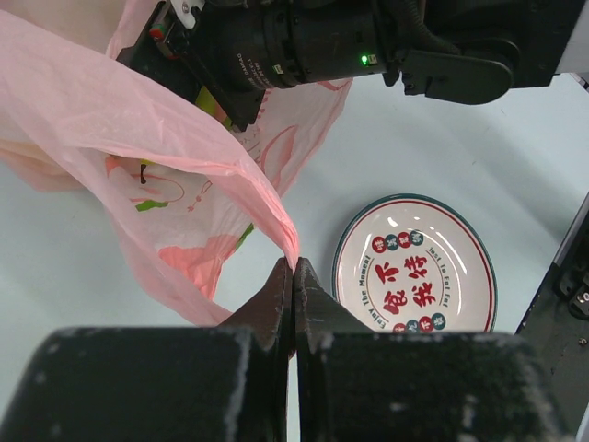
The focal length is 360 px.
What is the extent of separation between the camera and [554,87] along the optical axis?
53.7 centimetres

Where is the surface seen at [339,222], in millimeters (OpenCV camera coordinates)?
(48, 1, 386)

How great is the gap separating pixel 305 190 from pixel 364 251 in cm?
9.2

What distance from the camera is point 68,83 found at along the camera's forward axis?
0.142 metres

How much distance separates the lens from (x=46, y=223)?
30.9 cm

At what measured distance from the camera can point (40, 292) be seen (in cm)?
29.5

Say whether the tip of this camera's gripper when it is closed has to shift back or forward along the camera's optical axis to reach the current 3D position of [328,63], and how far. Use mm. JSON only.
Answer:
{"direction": "forward", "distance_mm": 52}

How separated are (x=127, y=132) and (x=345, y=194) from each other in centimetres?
28.5

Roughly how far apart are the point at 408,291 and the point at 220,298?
0.649ft

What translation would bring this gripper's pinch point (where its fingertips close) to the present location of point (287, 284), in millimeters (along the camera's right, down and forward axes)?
(0, 2, -36)

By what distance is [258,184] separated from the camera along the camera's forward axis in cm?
12.8

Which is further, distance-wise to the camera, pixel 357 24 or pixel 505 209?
pixel 505 209

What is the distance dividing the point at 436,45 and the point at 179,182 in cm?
24.8

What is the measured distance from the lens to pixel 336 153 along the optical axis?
15.93 inches

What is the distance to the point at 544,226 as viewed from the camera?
46.7 cm

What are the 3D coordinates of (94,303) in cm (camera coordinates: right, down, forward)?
(-17.2, 7.1, 30.5)

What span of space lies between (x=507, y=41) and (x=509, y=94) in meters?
0.423

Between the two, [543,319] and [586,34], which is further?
[543,319]

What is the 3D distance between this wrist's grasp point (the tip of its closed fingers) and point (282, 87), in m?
0.133

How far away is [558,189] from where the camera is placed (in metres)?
0.490

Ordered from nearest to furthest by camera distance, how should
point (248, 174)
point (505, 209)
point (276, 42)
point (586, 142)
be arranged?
point (248, 174) < point (276, 42) < point (505, 209) < point (586, 142)

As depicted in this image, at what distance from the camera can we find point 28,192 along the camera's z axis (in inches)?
12.20

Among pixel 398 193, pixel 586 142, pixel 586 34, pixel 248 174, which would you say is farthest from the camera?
pixel 586 142

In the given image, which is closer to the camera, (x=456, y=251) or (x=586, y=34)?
(x=586, y=34)

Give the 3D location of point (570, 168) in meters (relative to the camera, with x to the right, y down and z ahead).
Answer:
(0.397, -0.075, 0.506)

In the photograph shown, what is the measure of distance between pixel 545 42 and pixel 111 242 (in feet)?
1.100

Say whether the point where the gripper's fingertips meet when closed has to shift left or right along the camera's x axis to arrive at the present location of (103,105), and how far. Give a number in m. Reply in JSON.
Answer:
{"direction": "left", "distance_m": 0.073}
